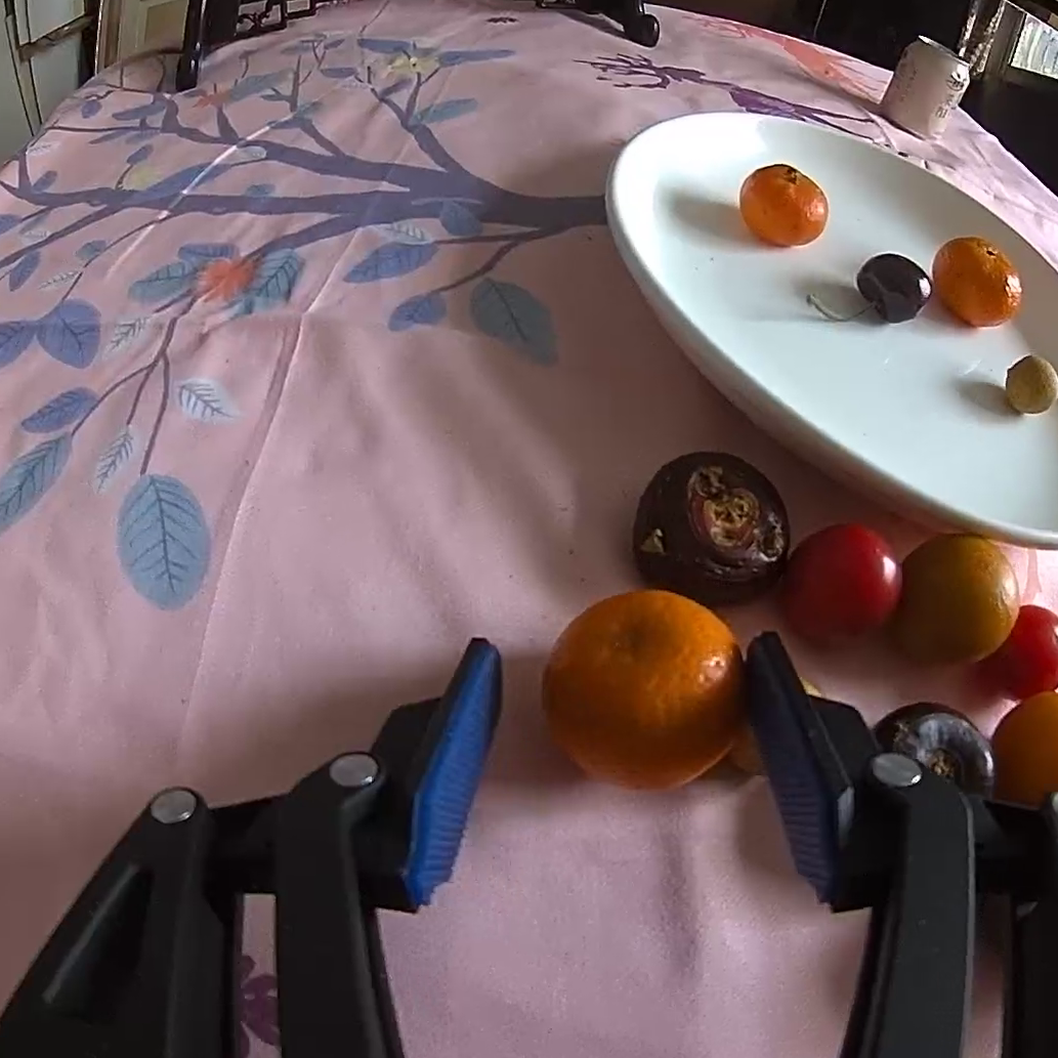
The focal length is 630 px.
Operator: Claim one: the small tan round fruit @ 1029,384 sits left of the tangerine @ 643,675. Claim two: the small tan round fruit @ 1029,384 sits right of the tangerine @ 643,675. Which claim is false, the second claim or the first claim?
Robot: The first claim.
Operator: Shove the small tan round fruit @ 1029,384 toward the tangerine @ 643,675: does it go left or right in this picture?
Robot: Left.
